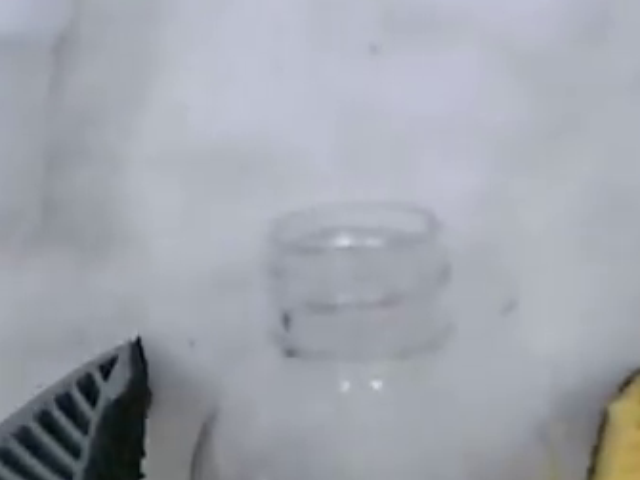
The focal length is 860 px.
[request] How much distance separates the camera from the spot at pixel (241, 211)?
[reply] about 4.6 in
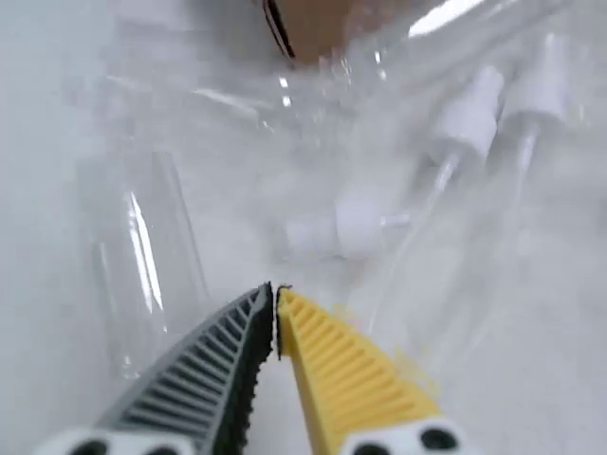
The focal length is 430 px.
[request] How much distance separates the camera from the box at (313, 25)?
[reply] about 7.4 in
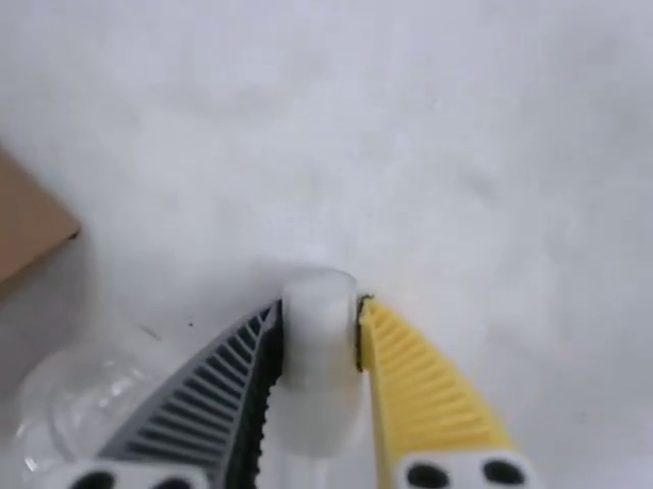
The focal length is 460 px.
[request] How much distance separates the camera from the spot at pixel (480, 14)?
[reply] about 4.2 in
